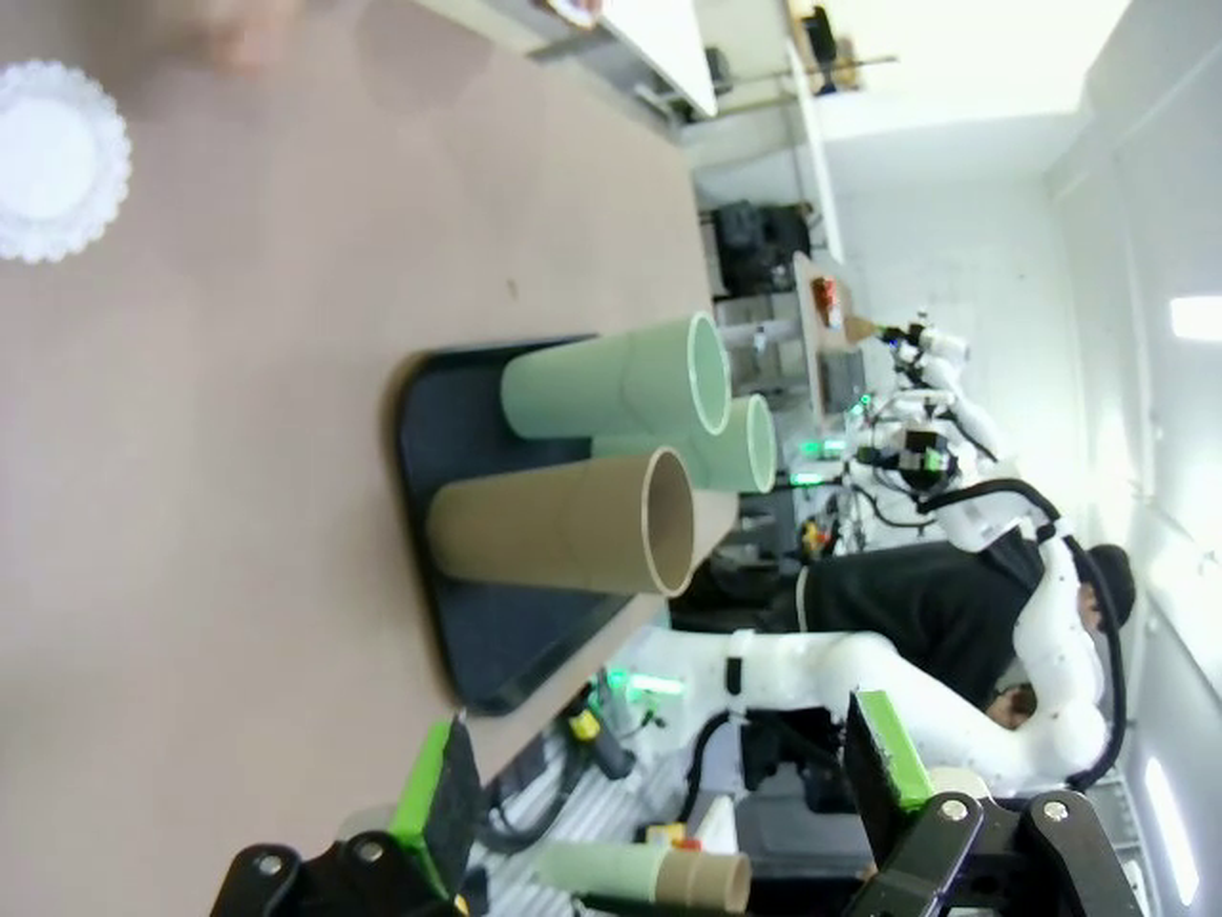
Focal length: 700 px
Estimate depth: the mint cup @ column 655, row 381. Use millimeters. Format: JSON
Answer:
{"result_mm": 464}
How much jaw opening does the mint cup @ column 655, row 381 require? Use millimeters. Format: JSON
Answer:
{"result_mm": 71}
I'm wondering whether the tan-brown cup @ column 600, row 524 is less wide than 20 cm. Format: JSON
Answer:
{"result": true}
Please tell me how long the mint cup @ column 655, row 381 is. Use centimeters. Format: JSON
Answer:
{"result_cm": 17.5}
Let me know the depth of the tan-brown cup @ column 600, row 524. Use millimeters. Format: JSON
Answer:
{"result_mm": 377}
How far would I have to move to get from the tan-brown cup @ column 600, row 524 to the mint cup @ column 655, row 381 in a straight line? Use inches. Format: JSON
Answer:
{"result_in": 5.1}
